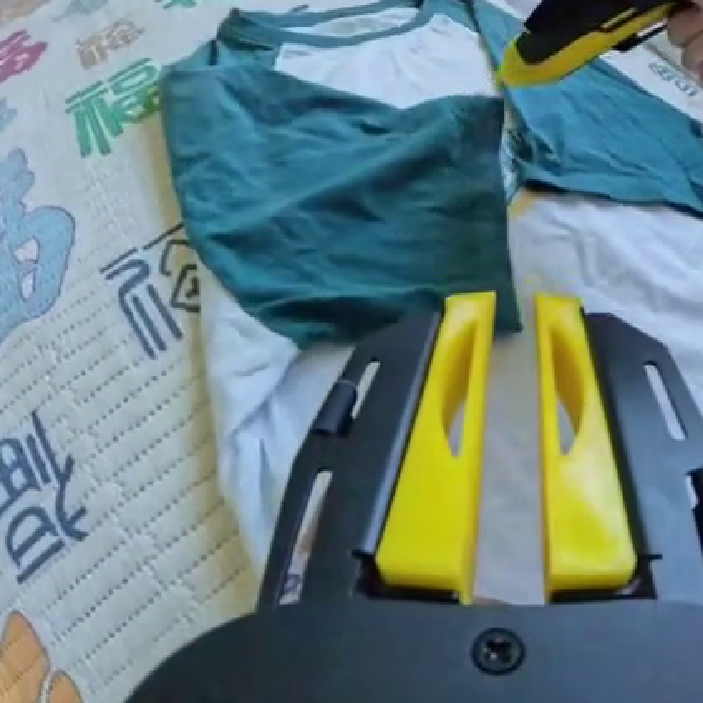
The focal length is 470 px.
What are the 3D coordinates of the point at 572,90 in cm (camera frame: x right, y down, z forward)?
(19.3, -24.4, 35.3)

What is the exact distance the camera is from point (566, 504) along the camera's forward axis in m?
0.067

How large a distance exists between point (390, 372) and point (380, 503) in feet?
0.100

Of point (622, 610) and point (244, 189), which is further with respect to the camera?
point (244, 189)

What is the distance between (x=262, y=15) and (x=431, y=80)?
0.191 m

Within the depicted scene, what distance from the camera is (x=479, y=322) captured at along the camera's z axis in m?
0.109

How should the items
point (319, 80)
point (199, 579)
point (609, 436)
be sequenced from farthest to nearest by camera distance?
point (319, 80)
point (199, 579)
point (609, 436)

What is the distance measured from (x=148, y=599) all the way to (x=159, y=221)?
21.4 centimetres

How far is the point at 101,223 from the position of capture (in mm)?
293

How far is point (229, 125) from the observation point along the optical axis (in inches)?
12.62

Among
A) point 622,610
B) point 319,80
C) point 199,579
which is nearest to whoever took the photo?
point 622,610

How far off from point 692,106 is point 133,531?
632 millimetres

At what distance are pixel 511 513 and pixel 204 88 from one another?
36.4 centimetres

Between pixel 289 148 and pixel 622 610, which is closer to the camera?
pixel 622 610

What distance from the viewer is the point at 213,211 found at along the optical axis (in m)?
0.288

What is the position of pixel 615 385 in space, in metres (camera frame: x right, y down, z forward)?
(0.050, 0.008, 0.080)

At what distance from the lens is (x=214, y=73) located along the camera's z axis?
0.342 m

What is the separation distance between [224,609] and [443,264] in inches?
8.41

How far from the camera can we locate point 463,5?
0.439 meters

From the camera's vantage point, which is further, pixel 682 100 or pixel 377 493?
pixel 682 100

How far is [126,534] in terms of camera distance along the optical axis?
214 millimetres

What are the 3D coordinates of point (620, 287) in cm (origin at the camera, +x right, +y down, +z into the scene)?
(17.1, -3.9, 26.3)

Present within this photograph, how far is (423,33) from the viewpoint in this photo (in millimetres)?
405
